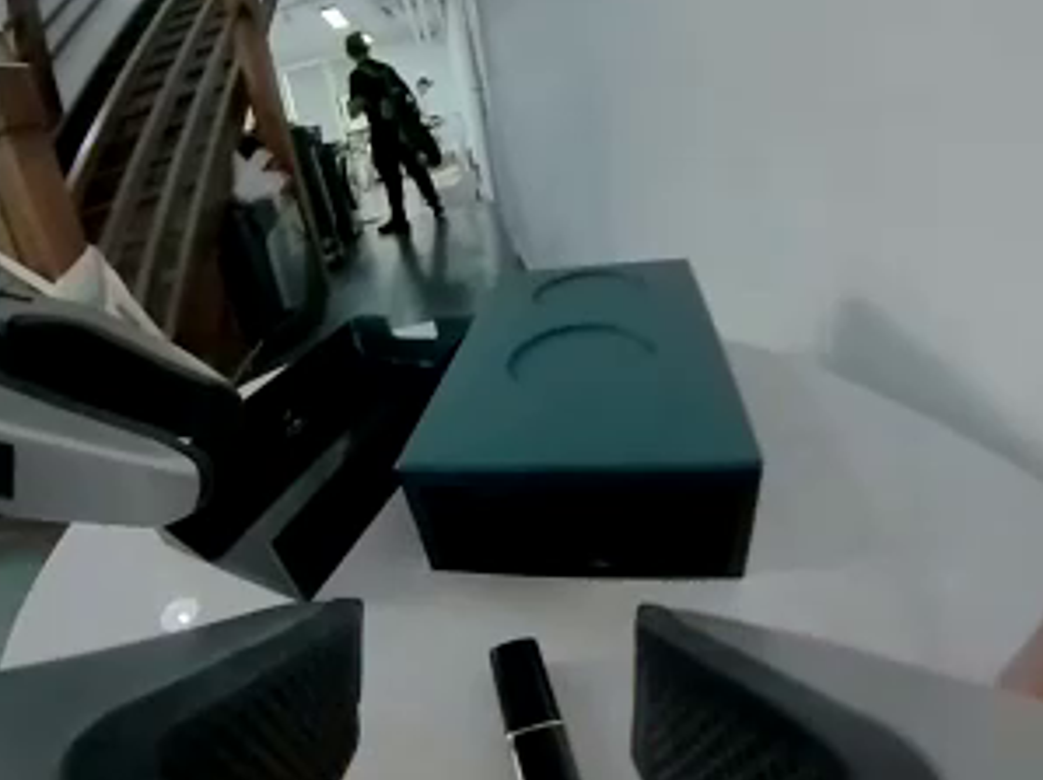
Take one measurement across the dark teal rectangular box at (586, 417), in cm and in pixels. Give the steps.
True size: about 14.5 cm
Endpoints: (425, 417), (747, 417)
Apparent size = 747 - 425 = 322 px
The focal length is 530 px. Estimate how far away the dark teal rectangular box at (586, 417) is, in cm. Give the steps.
Distance from the camera = focal length * true size / apparent size = 530 * 14.5 / 322 = 23.9 cm
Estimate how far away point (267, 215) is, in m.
2.385
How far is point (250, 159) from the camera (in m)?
2.482
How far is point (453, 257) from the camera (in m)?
3.255
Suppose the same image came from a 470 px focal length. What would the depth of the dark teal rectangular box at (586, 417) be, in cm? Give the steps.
Distance from the camera = focal length * true size / apparent size = 470 * 14.5 / 322 = 21.2 cm
